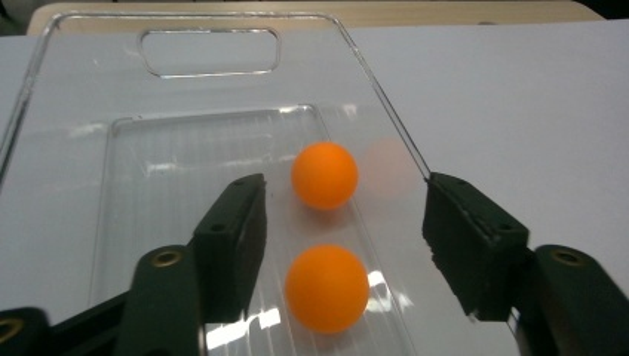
Please tell me whether pixel 462,103 or pixel 238,297 is farther from the camera.
Answer:
Pixel 462,103.
Please tell me the depth of pixel 202,324 as seen from the camera.
Answer:
5.1 centimeters.
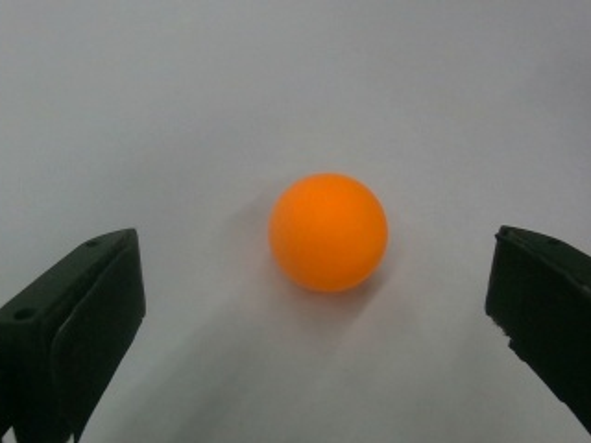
Please tell me whether pixel 130,277 or pixel 540,26 is farther from the camera.
Answer:
Pixel 540,26.
Please tell me the depth of pixel 117,379 as seen from the camera.
Answer:
12.1 centimeters.
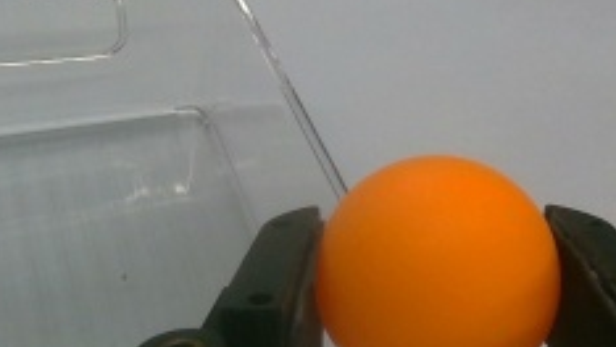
Please tell me whether pixel 282,53 or pixel 525,335 is farther from the camera.
Answer:
Pixel 282,53.
Please tell me the depth of pixel 143,327 as seen from the camera.
Answer:
20.5 centimeters.
